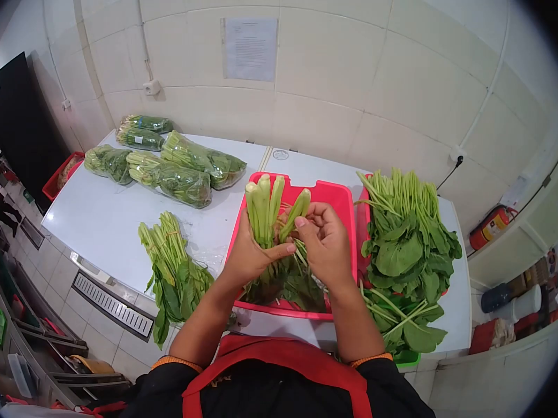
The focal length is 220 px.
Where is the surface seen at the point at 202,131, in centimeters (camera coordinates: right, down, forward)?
(-44.3, -45.6, 114.4)

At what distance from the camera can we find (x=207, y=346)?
336 millimetres

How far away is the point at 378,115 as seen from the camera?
863mm

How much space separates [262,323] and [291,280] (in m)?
0.167

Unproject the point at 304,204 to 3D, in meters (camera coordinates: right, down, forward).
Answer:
(0.036, -0.007, 0.306)

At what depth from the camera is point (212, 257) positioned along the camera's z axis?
2.220 feet

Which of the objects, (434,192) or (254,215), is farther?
(434,192)

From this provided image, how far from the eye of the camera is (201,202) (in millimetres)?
765

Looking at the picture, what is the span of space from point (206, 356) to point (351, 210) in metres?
0.571

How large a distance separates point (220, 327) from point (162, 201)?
0.639 m

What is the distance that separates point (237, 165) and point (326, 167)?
440 mm

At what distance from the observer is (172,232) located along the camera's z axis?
0.690 metres

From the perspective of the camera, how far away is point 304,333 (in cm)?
56.7

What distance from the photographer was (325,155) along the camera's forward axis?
1.079 meters

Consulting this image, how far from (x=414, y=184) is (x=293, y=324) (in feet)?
2.036

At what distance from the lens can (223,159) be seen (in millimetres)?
797

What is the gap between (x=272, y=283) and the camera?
0.457 meters

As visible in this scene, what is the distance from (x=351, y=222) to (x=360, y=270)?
0.161 m

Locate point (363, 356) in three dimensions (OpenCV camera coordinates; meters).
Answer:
(0.173, 0.286, 0.325)
